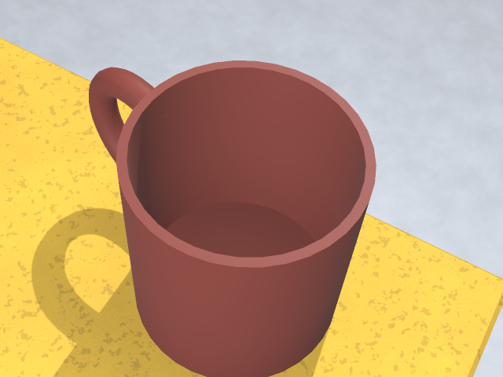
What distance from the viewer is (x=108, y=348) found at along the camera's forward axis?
0.271 metres

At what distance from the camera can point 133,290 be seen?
28.5 cm

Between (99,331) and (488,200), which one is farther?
(488,200)

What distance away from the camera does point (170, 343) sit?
26.0 centimetres

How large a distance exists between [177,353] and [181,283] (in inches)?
2.04

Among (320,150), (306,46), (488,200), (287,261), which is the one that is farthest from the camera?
(306,46)

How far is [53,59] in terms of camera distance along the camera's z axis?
1.456m

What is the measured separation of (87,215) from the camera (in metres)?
0.302

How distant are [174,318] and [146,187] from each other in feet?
0.151

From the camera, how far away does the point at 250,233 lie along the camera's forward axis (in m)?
0.297

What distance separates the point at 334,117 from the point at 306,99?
1.1 centimetres

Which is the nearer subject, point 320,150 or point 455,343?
point 320,150

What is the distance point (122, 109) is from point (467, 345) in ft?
0.556

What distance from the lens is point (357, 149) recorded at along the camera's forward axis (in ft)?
0.766

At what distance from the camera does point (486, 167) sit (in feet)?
4.473

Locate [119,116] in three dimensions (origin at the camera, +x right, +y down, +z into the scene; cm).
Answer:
(-4.8, -2.6, 28.3)

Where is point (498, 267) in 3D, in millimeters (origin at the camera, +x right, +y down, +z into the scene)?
(396, 126, 1248)

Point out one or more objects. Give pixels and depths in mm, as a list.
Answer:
- mug [236, 196]: 302 mm
